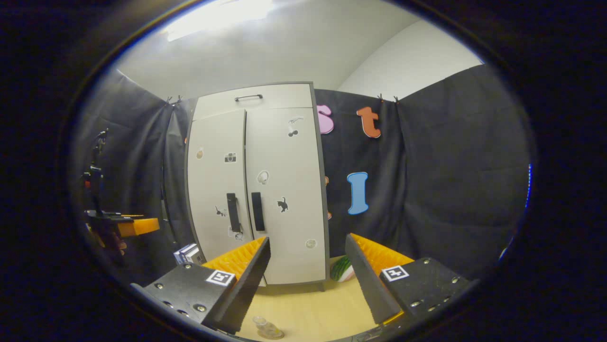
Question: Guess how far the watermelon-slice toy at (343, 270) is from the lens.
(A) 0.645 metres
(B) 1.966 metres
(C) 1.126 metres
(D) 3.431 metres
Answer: A

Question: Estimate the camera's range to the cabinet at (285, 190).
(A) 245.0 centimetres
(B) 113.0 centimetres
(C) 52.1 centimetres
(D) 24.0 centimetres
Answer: C

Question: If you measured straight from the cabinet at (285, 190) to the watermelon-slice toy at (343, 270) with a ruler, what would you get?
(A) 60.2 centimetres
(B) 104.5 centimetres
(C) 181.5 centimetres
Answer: A

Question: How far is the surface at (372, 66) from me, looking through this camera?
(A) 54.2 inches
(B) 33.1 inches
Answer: A

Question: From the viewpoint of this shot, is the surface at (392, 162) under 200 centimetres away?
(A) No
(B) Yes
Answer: B

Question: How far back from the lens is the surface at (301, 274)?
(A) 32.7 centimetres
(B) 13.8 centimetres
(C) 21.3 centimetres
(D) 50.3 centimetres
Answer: D

